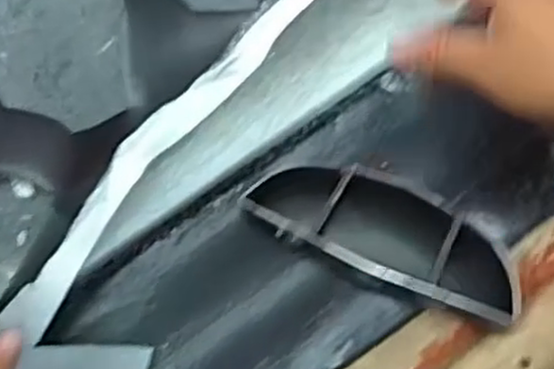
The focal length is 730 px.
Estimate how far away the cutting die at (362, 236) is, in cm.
46.2
